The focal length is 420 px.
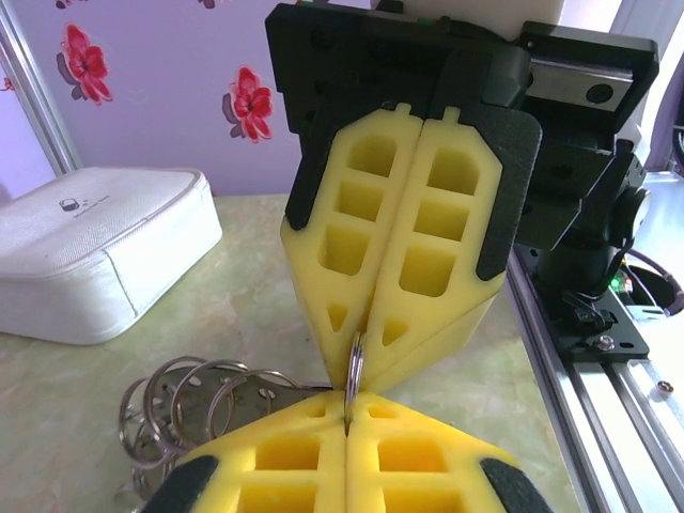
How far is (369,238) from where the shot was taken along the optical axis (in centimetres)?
9.7

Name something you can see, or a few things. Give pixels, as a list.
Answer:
- keyring (356, 367)

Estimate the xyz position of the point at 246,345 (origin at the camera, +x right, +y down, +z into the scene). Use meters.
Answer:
(-0.092, 0.086, 0.405)

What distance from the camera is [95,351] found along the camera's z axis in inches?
16.38

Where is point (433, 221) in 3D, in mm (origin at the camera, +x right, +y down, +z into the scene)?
(21, -8, 98)

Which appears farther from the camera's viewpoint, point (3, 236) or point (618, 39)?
point (3, 236)

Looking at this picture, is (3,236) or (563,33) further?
(3,236)

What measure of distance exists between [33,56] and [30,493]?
68.9 cm

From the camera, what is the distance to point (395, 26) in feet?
0.368

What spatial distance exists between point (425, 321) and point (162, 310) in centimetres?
43.2

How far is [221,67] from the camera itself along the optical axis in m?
0.661

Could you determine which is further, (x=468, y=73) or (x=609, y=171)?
(x=609, y=171)

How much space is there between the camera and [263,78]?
2.172 ft

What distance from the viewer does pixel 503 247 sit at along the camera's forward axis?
3.58 inches

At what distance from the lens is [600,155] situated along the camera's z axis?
0.120m

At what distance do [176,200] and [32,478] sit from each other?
0.986 feet

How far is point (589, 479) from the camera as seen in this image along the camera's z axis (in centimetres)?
27.3

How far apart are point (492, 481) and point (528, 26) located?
116mm
